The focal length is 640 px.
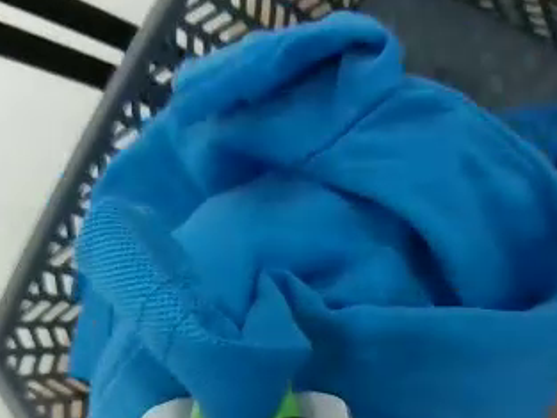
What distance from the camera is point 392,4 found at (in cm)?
35.0

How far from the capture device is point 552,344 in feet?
0.463

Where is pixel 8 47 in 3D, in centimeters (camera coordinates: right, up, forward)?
(-18.3, 11.1, 40.7)

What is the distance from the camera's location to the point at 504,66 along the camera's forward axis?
0.311 metres

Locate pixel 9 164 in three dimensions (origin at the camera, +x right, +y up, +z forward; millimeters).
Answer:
(-315, 53, 719)

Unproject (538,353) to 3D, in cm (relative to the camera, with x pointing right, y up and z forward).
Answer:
(6.0, -3.3, 14.0)

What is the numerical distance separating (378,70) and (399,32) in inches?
7.62

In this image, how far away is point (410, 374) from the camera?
0.442 ft

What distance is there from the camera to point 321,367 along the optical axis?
0.443 feet

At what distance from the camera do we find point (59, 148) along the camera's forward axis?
0.756 meters

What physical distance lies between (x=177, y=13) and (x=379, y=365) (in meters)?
0.204

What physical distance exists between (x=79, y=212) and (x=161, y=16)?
0.335 ft

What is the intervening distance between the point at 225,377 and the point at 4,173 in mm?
687

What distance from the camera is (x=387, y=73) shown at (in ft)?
0.547

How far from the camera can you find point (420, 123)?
166mm

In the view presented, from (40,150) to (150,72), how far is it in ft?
1.645

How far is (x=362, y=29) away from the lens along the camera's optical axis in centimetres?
16.2
